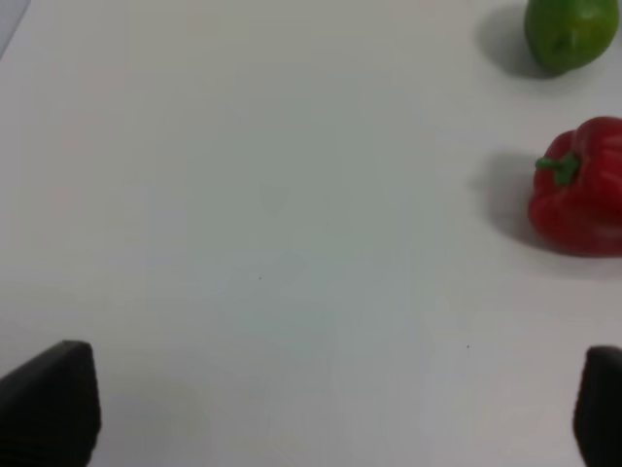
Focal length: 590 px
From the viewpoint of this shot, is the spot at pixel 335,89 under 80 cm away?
Yes
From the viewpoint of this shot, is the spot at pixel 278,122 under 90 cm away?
Yes
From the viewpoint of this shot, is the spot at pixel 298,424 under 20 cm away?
No
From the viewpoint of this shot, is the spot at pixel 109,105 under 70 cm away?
Yes
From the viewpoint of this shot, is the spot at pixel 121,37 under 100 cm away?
Yes
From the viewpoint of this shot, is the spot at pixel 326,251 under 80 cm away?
Yes
